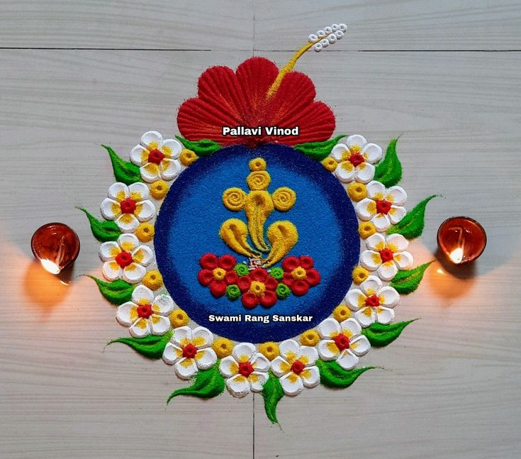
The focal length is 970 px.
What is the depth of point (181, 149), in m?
1.267
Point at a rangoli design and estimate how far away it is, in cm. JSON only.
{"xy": [259, 240], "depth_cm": 124.6}
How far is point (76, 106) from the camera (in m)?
1.283
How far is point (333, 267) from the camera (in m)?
1.242
